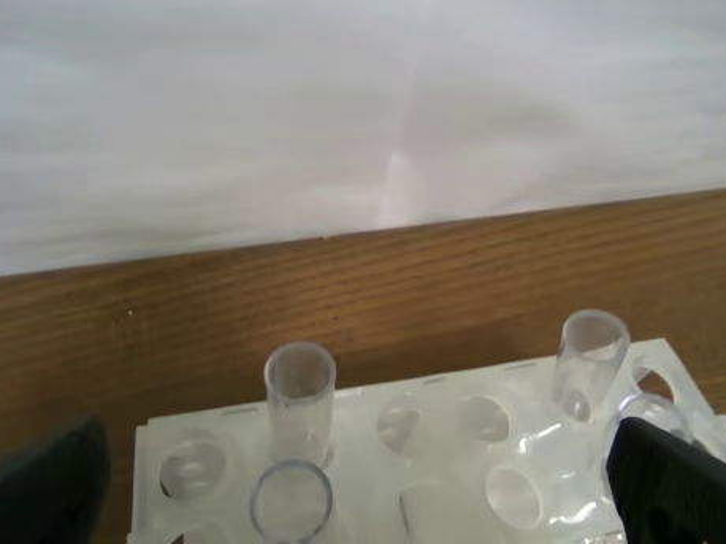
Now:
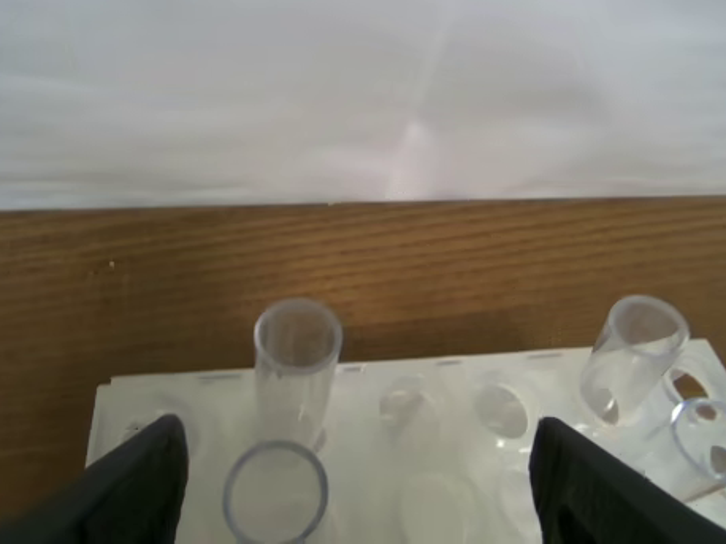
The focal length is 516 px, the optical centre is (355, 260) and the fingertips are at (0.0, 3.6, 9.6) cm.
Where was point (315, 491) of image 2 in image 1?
[323, 499]
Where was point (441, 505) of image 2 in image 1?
[438, 505]
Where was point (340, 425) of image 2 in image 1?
[344, 443]
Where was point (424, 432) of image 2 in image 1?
[420, 442]
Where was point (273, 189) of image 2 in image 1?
[271, 229]
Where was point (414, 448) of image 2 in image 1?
[412, 456]
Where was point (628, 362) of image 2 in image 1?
[586, 367]
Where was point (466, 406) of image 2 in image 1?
[454, 418]
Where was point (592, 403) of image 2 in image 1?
[564, 406]
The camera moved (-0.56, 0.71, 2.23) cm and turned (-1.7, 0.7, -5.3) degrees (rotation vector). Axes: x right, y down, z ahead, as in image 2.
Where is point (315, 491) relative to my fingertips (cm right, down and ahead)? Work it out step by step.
Same point in image 1: (323, 499)
Lens distortion: small, but the parallax is too slight for a reliable depth
Estimated depth ≈ 12.1 cm
Right of the camera = (x − centre x) × depth / focal length = (315 − 355) × 12.1 / 516 = -0.9 cm
Down from the camera = (y − centre y) × depth / focal length = (491 − 260) × 12.1 / 516 = 5.4 cm
Offset = (right, down, depth) − fingertips = (-0.9, 5.4, 12.1) − (0.0, 3.6, 9.6) = (-0.9, 1.8, 2.5) cm
Between the fingers? no
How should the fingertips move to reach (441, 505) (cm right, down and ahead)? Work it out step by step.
Same point in image 1: (438, 505)
Lens distortion: small
Without the rotation = (438, 505) rotated by (1.7, -0.7, 5.3) degrees = (409, 492)
Disparity in x = 409 − 441 = -32 px
Pixels from centre = 409 − 355 = 54 px
Depth = (focal length × move right − pixels from centre × move ahead) / disparity = (516 × (-0.56) − 54 × 2.23) / (-32) = (-288.96 − 120.42) / (-32) = -409.38 / (-32) = 12.8 cm
Right of the camera = (x − centre x) × depth / focal length = (441 − 355) × 12.8 / 516 = 2.1 cm
Down from the camera = (y − centre y) × depth / focal length = (505 − 260) × 12.8 / 516 = 6.1 cm
Offset = (right, down, depth) − fingertips = (2.1, 6.1, 12.8) − (0.0, 3.6, 9.6) = (2.1, 2.5, 3.2) cm
Between the fingers? no
